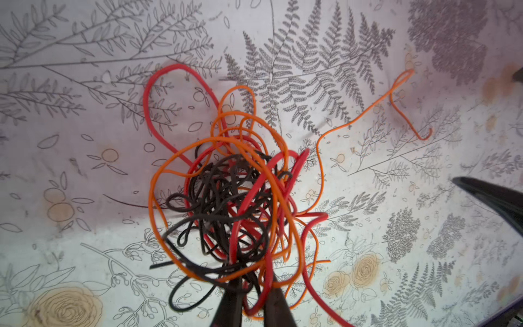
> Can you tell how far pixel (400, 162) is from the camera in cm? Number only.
19.3
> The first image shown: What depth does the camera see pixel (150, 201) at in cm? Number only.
11.7
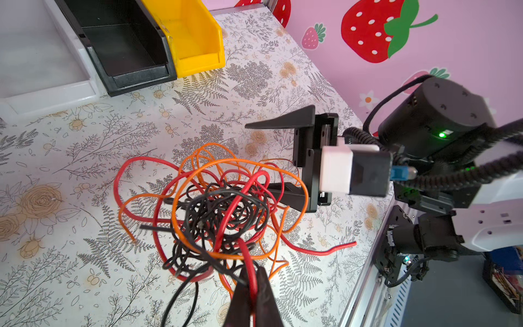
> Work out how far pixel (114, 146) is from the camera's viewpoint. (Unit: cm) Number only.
30.5
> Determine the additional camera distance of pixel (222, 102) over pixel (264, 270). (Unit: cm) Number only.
33.1
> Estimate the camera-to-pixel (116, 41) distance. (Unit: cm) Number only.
36.7
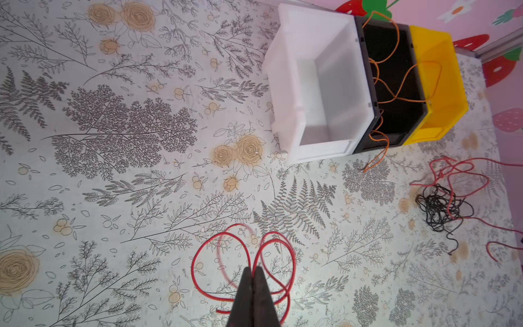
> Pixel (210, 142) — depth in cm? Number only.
25.6
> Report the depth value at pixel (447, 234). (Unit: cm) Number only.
40.1
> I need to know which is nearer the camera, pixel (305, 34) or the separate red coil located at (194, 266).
separate red coil located at (194, 266)
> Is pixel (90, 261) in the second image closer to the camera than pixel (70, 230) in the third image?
No
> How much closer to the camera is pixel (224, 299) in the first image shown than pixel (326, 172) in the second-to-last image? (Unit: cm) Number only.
6.7
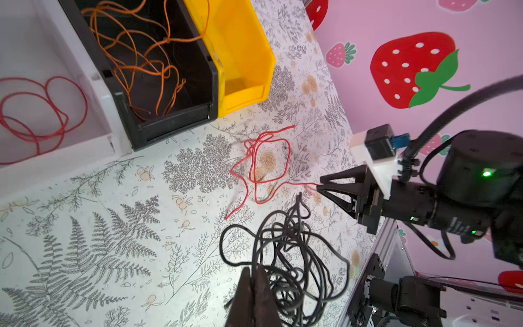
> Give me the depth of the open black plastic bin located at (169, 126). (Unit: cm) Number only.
22.9
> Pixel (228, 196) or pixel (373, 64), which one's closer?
pixel (228, 196)
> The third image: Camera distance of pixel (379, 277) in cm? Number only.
32.8
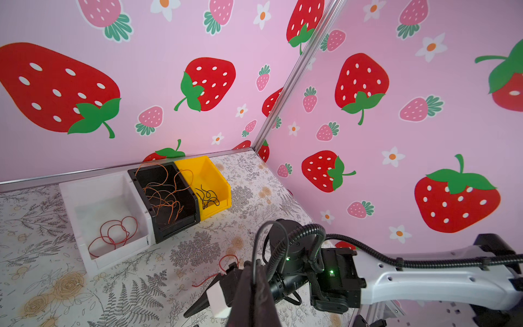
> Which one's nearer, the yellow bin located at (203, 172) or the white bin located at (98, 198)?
white bin
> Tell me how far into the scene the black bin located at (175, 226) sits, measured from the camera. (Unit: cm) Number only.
46.3
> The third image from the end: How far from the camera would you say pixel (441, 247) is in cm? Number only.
39.1
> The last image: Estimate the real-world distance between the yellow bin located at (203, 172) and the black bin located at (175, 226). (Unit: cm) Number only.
22.8
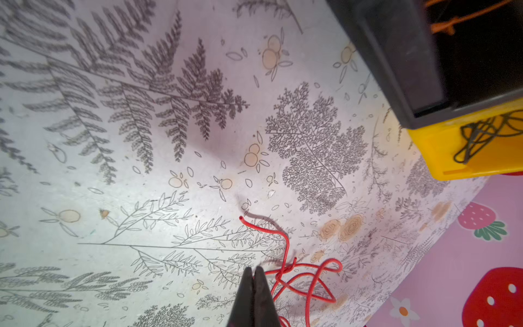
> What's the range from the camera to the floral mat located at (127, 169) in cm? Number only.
10.2
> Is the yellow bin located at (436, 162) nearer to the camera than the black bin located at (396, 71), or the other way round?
black bin
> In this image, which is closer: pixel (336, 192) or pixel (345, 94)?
pixel (345, 94)
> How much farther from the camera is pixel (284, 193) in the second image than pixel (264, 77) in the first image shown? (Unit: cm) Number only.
8.6
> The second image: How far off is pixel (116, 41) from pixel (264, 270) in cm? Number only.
49.0
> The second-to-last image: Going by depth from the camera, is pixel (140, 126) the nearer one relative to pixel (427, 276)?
No
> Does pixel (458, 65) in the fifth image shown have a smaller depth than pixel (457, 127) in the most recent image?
No
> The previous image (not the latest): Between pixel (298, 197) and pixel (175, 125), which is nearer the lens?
pixel (175, 125)
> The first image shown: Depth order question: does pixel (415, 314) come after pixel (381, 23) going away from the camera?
Yes
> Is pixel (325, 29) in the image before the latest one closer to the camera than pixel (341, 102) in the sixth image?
No
